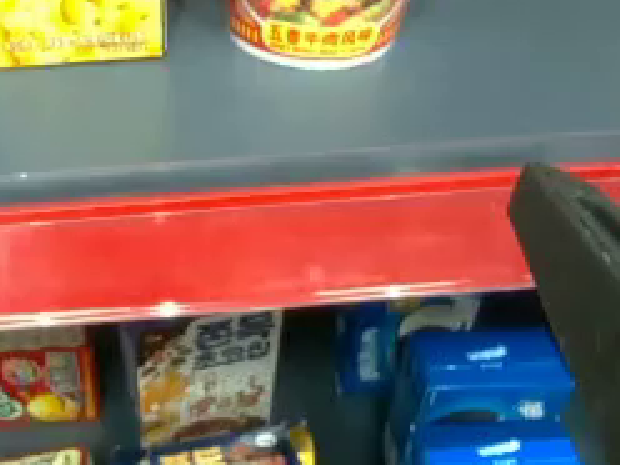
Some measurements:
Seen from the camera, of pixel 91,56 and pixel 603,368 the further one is pixel 91,56.
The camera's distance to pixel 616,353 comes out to 0.109 meters.
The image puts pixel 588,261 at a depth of 0.115 meters.
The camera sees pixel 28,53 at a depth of 0.189 meters.
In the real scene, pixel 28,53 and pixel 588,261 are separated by 0.135 meters, point to point.
